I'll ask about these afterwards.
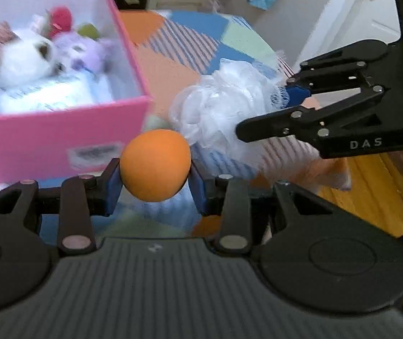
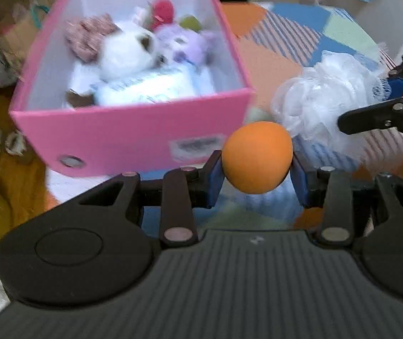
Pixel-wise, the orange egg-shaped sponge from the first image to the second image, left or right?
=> Right
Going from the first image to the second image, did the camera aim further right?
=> No
